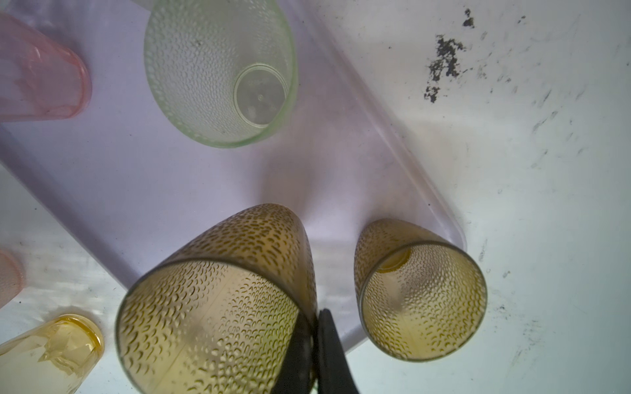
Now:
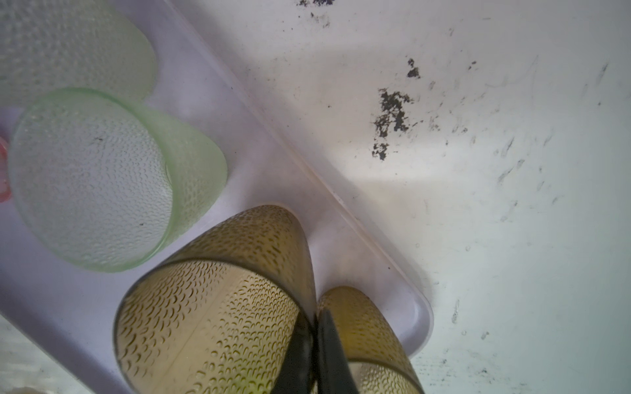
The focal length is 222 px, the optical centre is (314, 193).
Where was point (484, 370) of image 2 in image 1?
[502, 307]
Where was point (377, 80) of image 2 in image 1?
[435, 26]
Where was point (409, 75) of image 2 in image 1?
[465, 24]
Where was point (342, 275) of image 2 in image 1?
[386, 209]
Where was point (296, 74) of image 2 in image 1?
[363, 14]
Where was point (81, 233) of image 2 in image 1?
[192, 118]
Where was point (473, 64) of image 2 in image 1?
[523, 18]
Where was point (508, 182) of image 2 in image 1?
[541, 131]
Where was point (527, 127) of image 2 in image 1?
[563, 81]
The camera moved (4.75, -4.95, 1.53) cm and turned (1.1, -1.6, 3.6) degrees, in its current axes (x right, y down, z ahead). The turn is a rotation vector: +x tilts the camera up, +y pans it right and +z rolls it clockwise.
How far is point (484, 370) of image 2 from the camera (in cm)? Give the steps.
Same point in image 1: (502, 307)
Lens distortion: small, but non-square pixels can throw off triangulation
Depth by eye ≈ 19.5 cm
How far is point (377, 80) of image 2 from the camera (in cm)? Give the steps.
Same point in image 1: (435, 26)
Lens distortion: small, but non-square pixels can throw off triangulation
Depth by eye ≈ 15.7 cm
